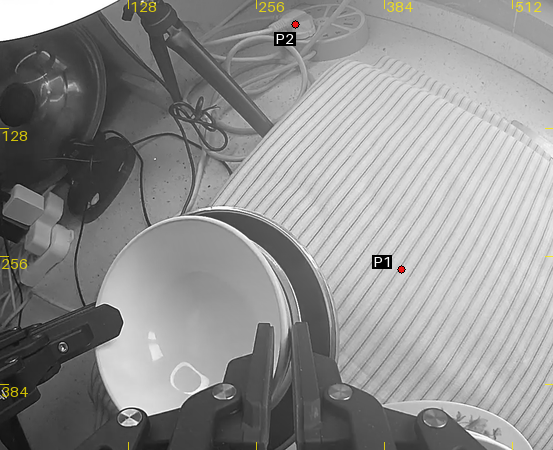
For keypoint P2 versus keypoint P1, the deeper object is keypoint P2.
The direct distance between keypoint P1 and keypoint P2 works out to 30.7 centimetres.
